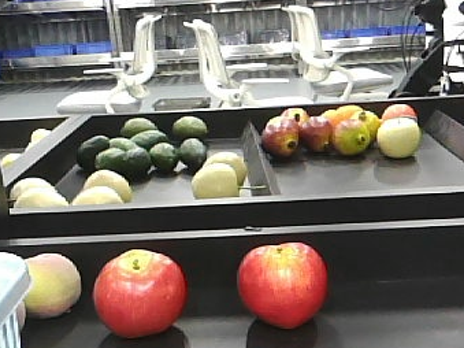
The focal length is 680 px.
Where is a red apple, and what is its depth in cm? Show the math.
Location: (282, 278)
Edge pixels: (237, 285), (326, 285)
Apparent span = 326 − 237 = 89 px
Actual span ≈ 9.6 cm
Distance = focal length × actual span / apparent span = 680 × 9.6 / 89 = 73.3 cm
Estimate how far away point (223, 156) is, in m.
1.143
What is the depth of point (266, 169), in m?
1.179
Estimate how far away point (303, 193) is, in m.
1.162
